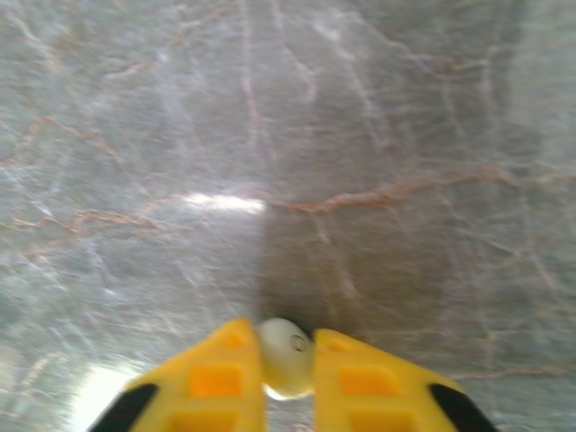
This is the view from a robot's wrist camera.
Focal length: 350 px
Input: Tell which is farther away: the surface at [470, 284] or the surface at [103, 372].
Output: surface at [103, 372]
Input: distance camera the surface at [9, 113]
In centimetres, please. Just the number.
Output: 8.7
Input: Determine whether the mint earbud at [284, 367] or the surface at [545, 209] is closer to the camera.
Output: surface at [545, 209]
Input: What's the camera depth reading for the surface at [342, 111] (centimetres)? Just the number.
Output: 6.3
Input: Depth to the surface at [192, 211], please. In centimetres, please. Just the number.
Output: 8.6
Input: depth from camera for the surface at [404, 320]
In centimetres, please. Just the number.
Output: 8.3
